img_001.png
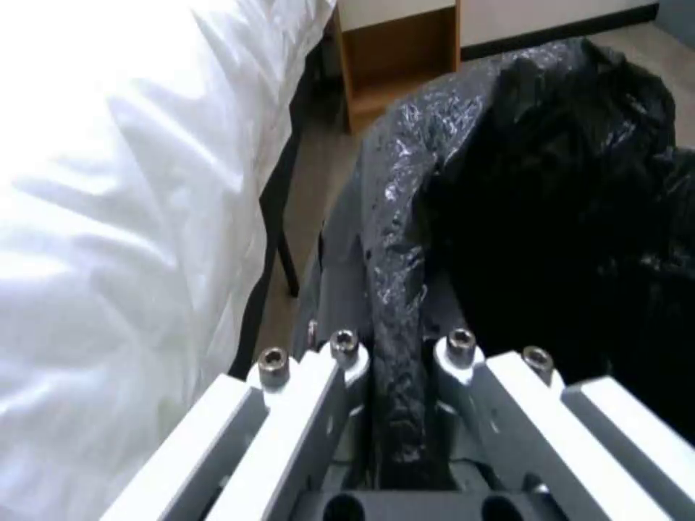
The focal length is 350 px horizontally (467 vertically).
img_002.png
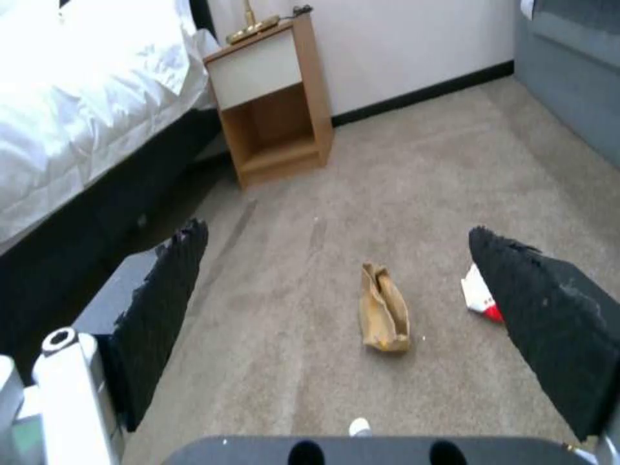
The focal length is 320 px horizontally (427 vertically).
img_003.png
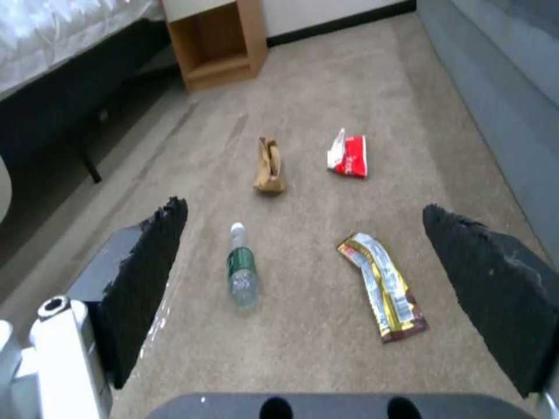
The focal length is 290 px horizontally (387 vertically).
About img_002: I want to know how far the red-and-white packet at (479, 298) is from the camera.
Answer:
59.2 centimeters
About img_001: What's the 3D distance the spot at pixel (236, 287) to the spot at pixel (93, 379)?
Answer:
17.8 centimeters
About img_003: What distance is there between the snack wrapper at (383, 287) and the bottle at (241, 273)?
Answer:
25.5 centimeters
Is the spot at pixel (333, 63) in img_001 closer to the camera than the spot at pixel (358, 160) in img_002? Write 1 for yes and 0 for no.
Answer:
0
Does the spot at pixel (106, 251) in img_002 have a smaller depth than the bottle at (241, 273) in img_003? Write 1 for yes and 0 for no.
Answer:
0
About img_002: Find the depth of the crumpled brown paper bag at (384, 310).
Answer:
60.8 centimeters
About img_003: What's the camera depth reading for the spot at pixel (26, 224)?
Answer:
102.7 centimeters
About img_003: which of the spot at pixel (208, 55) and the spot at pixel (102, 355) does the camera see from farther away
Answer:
the spot at pixel (208, 55)
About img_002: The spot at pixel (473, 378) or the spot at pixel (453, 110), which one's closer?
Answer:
the spot at pixel (473, 378)
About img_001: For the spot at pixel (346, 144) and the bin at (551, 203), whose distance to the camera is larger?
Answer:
the spot at pixel (346, 144)
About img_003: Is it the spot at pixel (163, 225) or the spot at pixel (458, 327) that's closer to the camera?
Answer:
the spot at pixel (163, 225)
